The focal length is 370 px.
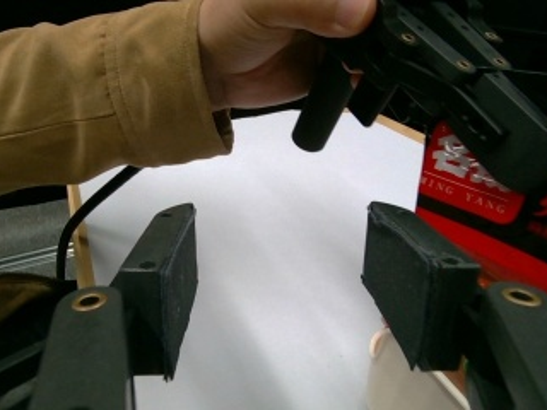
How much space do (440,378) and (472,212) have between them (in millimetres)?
74

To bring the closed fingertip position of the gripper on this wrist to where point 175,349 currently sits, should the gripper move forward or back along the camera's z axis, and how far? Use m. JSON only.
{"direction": "back", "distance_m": 0.037}

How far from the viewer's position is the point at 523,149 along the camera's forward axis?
12.8cm

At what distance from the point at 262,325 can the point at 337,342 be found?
59mm

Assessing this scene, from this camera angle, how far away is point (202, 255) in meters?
0.361

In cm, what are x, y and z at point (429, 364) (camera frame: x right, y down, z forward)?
(3.0, 3.1, 7.3)

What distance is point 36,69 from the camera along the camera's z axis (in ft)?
0.706

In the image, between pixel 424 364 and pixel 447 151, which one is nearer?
pixel 424 364

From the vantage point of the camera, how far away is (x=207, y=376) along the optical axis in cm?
25.5

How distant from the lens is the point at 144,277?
2.72 inches

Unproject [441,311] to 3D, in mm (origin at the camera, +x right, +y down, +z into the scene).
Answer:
(31, 20, 70)

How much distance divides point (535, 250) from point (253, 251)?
0.258m

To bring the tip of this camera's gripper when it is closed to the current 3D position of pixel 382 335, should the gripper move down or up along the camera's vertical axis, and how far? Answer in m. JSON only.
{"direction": "down", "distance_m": 0.071}

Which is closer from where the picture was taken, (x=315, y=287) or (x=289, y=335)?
(x=289, y=335)

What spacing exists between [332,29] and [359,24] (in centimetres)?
1.1

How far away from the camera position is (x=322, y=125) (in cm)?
23.1

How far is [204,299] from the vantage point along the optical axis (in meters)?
0.312

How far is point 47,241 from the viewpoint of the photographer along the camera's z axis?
4.544 feet

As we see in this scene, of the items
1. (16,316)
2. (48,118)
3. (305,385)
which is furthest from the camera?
(16,316)

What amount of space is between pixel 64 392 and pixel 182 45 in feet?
0.655

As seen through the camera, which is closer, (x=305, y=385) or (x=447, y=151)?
(x=447, y=151)

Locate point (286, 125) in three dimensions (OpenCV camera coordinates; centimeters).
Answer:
(2.1, -13.9, 65.4)

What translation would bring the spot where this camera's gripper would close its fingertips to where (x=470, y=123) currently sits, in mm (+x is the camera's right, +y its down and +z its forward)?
(69, -36, 25)

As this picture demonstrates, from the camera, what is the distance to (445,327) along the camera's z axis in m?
0.071

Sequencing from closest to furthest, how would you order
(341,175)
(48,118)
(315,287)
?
1. (48,118)
2. (315,287)
3. (341,175)

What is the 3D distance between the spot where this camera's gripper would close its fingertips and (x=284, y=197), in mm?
343

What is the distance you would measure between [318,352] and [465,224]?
16.2cm
